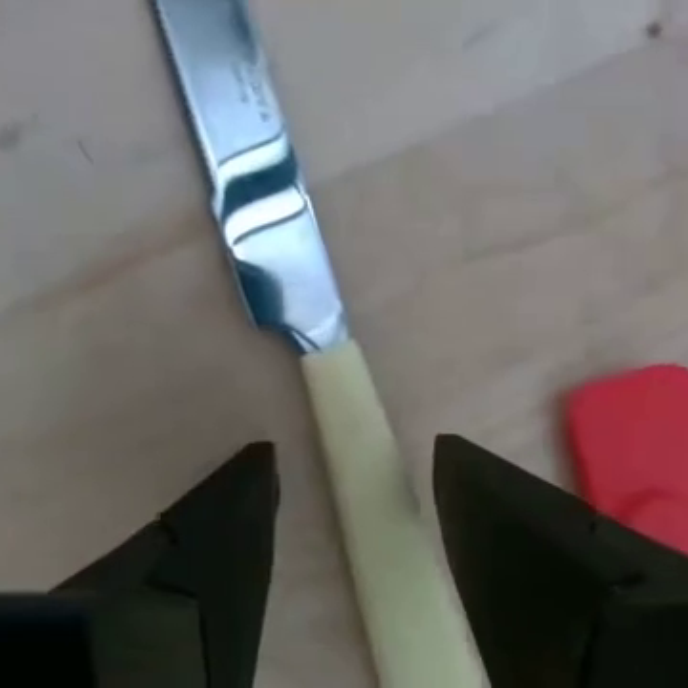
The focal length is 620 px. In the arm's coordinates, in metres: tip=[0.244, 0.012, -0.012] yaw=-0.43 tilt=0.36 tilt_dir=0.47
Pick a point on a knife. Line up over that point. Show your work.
Knife: pixel (312, 364)
Going straight down, the gripper lands at: (345, 459)
Offset right in the image ~ -0.006 m
Offset up in the image ~ 0.017 m
Image right, in the arm's axes = (cos(yaw), sin(yaw)) = (cos(-0.43), sin(-0.43)) = (0.909, -0.417)
Image up, in the arm's axes = (-sin(yaw), cos(yaw)) = (0.417, 0.909)
Move = offset right * image right + offset up * image up = -0.006 * (0.909, -0.417) + 0.017 * (0.417, 0.909) = (0.002, 0.018) m
Goal = tip + move = (0.244, 0.012) + (0.002, 0.018) = (0.246, 0.030) m
Length of the move = sqrt(0.002**2 + 0.018**2) = 0.018 m
Lined up to begin with (within 0.02 m)? 0.018 < 0.02, so yes
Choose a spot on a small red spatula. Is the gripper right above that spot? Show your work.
Small red spatula: pixel (650, 459)
Going straight down, the gripper lands at: (345, 459)
Offset right in the image ~ 0.055 m
Offset up in the image ~ -0.001 m
Image right, in the arm's axes = (cos(yaw), sin(yaw)) = (cos(-0.43), sin(-0.43)) = (0.909, -0.417)
Image up, in the arm's axes = (-sin(yaw), cos(yaw)) = (0.417, 0.909)
Move = offset right * image right + offset up * image up = 0.055 * (0.909, -0.417) + (-0.001) * (0.417, 0.909) = (0.050, -0.024) m
Goal = tip + move = (0.244, 0.012) + (0.050, -0.024) = (0.294, -0.012) m
Length of the move = sqrt(0.050**2 + (-0.024)**2) = 0.055 m
Lined up (within 0.02 m)? 0.055 >= 0.02, so no
